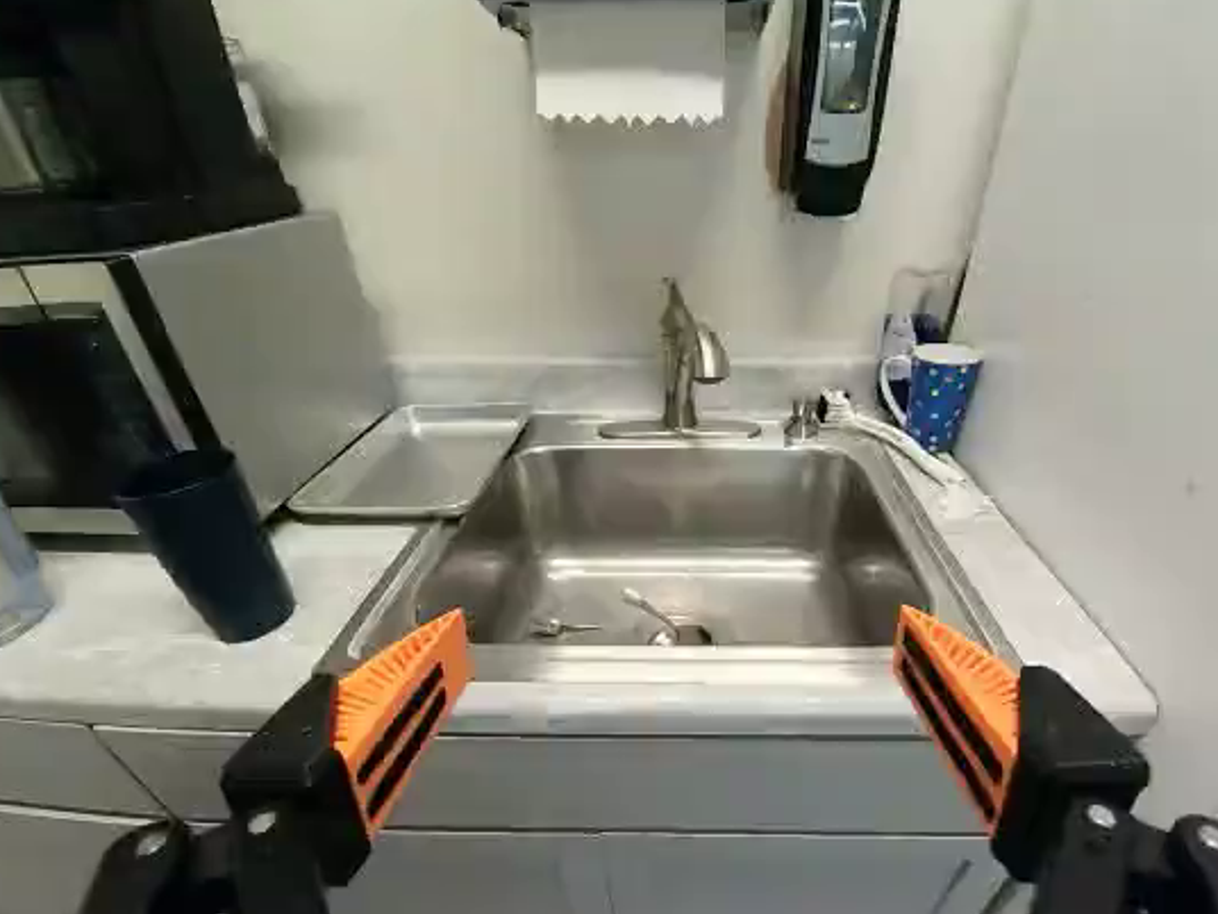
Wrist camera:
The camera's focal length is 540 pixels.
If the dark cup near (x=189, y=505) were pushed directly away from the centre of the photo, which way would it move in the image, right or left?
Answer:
Left
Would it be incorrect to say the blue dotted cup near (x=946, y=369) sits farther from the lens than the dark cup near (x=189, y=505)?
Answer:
No
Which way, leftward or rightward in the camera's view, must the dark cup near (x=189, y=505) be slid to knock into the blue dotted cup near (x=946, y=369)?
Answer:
Rightward
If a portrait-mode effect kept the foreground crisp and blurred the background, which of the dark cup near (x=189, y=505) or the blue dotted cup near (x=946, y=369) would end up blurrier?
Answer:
The blue dotted cup
